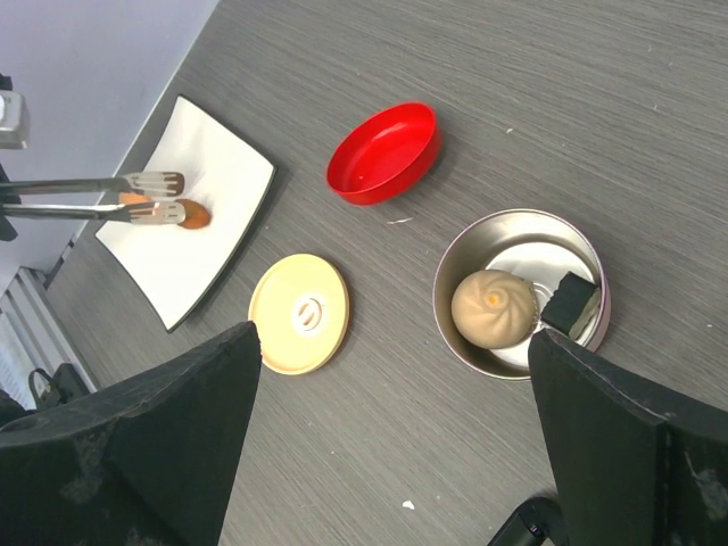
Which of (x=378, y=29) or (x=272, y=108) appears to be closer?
(x=378, y=29)

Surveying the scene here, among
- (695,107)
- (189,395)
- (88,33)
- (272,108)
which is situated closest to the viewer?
(189,395)

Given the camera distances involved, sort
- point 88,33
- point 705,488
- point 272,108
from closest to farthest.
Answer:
point 705,488 < point 272,108 < point 88,33

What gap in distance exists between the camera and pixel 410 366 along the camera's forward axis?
1.366 feet

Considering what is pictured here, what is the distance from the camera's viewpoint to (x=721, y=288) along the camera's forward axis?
309mm

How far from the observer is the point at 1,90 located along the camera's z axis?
0.407 metres

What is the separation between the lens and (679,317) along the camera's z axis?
319 millimetres

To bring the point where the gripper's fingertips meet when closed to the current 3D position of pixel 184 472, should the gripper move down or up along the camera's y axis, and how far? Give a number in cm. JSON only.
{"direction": "down", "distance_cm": 2.0}

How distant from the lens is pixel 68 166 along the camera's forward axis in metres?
0.745

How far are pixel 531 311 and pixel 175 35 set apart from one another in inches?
26.08

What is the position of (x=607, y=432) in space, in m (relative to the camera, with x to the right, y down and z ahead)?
(0.047, 0.031, 0.090)

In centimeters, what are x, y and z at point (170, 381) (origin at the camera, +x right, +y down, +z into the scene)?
(-3.8, 2.2, 10.0)

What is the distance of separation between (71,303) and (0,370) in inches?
6.58

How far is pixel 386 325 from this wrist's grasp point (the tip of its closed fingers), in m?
0.290

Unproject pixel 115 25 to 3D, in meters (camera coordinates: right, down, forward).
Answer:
(-0.329, -0.330, 0.682)

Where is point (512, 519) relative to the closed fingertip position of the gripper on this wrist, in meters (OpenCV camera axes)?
(0.095, 0.153, 0.185)

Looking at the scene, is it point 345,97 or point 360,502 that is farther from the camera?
point 345,97

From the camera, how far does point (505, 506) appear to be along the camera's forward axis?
1.156 feet

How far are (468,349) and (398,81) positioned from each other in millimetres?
284

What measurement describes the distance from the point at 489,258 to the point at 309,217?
0.668 ft

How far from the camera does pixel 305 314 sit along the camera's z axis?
47.2cm

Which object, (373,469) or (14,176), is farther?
(14,176)

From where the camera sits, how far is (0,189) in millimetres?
492

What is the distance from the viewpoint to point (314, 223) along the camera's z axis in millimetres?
504

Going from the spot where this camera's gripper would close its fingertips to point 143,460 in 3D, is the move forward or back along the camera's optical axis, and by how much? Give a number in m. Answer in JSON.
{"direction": "back", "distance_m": 0.064}

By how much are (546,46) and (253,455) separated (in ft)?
1.517

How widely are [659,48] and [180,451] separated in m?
0.429
